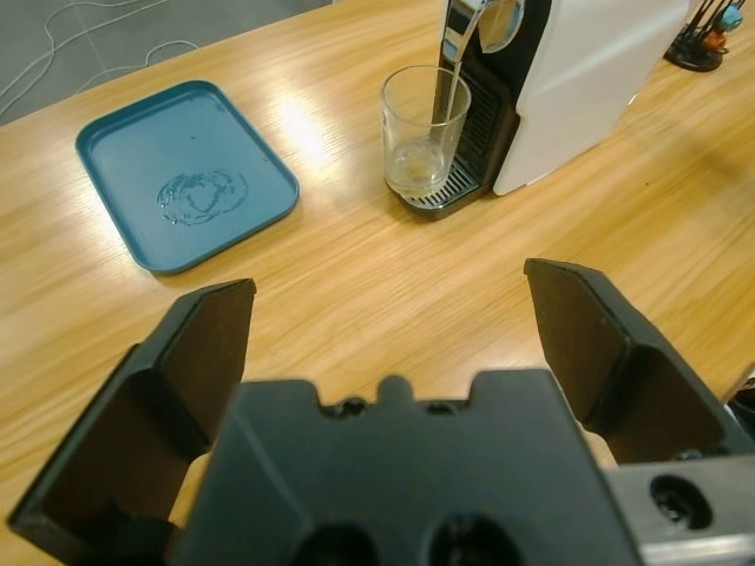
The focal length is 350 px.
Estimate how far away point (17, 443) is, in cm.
26.4
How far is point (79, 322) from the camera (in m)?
0.306
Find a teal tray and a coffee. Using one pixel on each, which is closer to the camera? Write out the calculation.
Teal tray: at (186, 171), depth ≈ 37.8 cm
Coffee: at (417, 175), depth ≈ 32.0 cm
Comparison: 32.0 < 37.8
Closer to the camera: coffee
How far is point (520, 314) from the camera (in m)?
0.325
